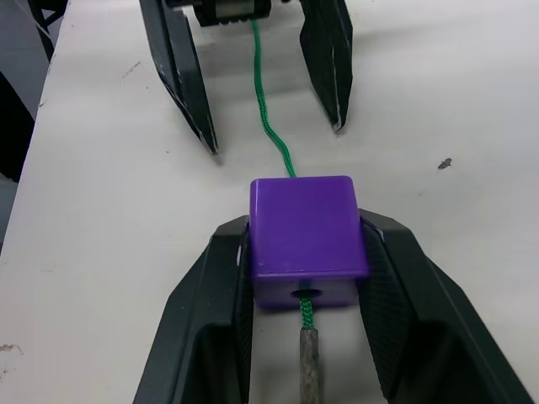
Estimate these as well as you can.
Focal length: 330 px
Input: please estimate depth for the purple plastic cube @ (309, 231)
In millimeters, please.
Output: It's roughly 83 mm from the lens.
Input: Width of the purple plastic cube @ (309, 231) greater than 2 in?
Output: no
